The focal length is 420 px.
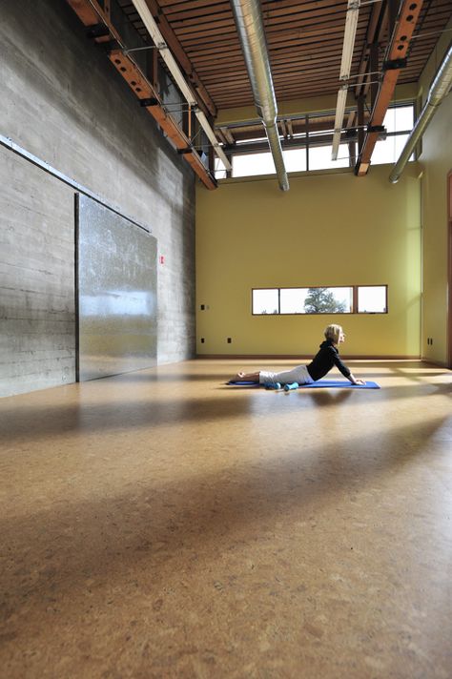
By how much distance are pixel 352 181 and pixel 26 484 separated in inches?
438

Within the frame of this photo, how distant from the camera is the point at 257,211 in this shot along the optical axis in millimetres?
11508

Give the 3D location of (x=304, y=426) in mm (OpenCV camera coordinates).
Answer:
(589, 653, 3121)

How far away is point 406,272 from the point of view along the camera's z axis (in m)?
10.7

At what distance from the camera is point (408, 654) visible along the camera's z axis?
92cm

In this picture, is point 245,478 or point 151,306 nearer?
point 245,478

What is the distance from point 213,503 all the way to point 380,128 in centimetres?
868

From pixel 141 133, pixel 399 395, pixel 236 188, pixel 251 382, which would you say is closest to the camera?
pixel 399 395

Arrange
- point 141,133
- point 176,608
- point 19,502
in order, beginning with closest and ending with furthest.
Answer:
point 176,608 < point 19,502 < point 141,133

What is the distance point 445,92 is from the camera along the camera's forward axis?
686cm

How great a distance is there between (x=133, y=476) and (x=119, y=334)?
541cm

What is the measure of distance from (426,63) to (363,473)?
10942mm

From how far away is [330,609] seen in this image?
1062mm

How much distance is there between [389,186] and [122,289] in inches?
301

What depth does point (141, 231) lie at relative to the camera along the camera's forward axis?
323 inches

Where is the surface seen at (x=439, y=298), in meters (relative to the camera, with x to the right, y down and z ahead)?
(4.65, -0.88, 9.09)

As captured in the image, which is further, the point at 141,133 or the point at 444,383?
the point at 141,133

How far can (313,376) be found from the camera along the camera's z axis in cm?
529

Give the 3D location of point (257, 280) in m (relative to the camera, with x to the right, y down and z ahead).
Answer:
(0.88, -1.62, 11.51)

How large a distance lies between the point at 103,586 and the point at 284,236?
36.0ft

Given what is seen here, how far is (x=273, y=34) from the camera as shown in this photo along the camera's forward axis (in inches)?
321

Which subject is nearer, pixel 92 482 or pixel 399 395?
pixel 92 482

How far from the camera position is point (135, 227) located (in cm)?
793
